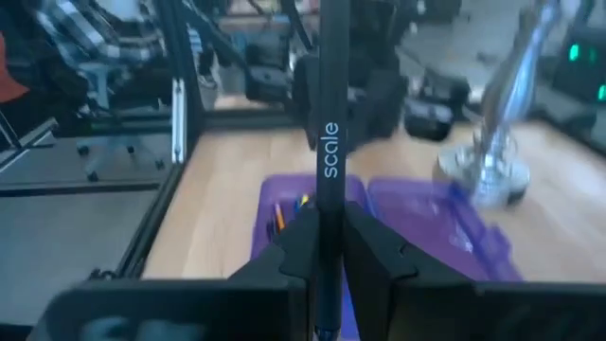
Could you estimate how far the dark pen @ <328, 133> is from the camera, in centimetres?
Roughly 9.9 centimetres.

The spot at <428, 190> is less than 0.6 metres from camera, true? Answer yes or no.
yes

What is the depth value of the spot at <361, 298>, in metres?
0.085 metres or so.

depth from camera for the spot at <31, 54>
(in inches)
19.7 inches, roughly.

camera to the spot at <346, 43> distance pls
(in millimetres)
Roughly 96 millimetres from the viewpoint.

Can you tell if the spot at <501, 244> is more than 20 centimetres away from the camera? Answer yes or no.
yes

